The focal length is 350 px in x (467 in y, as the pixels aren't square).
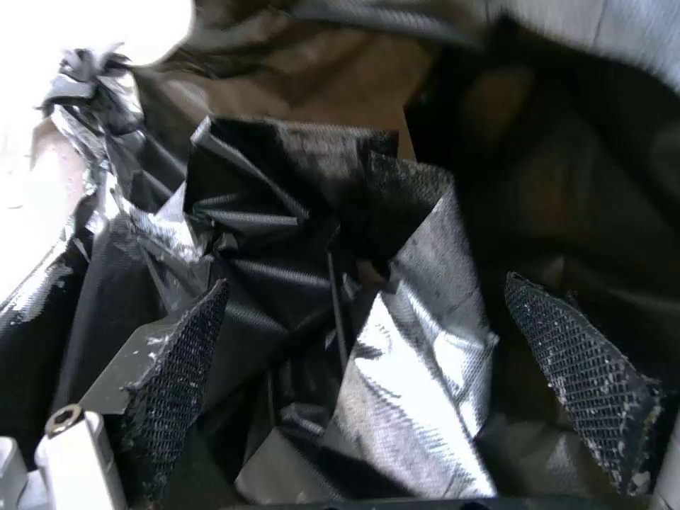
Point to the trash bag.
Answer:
(396, 353)

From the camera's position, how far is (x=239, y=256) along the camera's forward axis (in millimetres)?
215
